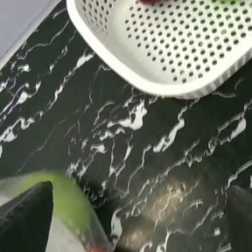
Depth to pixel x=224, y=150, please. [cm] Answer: Depth: 39.7 cm.
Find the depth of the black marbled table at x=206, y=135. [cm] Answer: The depth is 41.0 cm.
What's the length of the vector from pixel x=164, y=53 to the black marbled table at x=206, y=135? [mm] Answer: They're about 124 mm apart.
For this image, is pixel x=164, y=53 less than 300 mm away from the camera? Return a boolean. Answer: False
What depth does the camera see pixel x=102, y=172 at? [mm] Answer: I'd say 446 mm.
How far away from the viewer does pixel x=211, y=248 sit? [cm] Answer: Somewhere near 37.2 cm.
